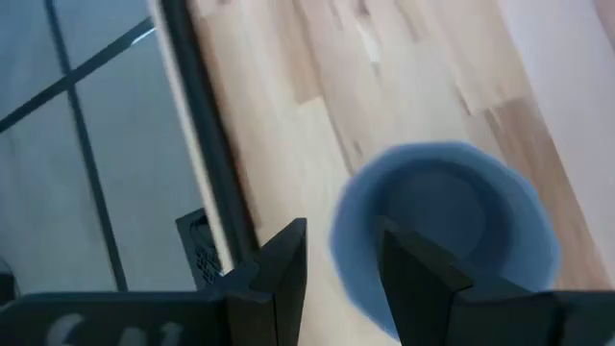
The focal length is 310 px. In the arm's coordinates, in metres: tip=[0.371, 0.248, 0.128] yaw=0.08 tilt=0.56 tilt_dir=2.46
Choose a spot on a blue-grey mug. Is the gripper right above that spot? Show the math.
Blue-grey mug: pixel (434, 185)
Where the gripper would land: (399, 206)
Offset right in the image ~ 0.023 m
Offset up in the image ~ 0.015 m
Image right, in the arm's axes = (cos(yaw), sin(yaw)) = (cos(0.08), sin(0.08)) = (0.997, 0.080)
Image up, in the arm's axes = (-sin(yaw), cos(yaw)) = (-0.080, 0.997)
Move = offset right * image right + offset up * image up = 0.023 * (0.997, 0.080) + 0.015 * (-0.080, 0.997) = (0.022, 0.017) m
New position = tip + move = (0.371, 0.248) + (0.022, 0.017) = (0.393, 0.265) m
Length of the move = sqrt(0.022**2 + 0.017**2) = 0.028 m
Lined up (within 0.02 m)? 0.028 >= 0.02, so no
